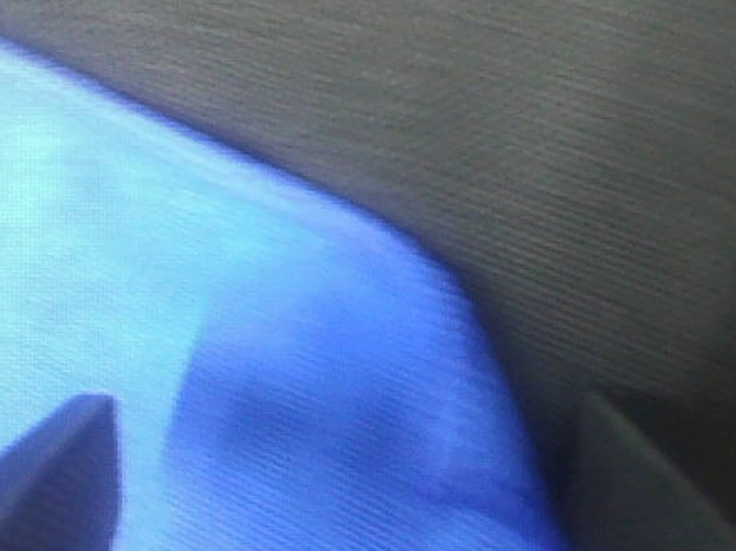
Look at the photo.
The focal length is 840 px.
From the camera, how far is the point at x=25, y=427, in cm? 13.5 centimetres
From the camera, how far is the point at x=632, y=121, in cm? 11.3 centimetres
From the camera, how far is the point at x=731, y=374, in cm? 11.4 centimetres
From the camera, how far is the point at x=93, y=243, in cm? 13.0 centimetres
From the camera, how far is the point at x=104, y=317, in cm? 13.1 centimetres
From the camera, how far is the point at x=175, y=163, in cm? 12.7 centimetres
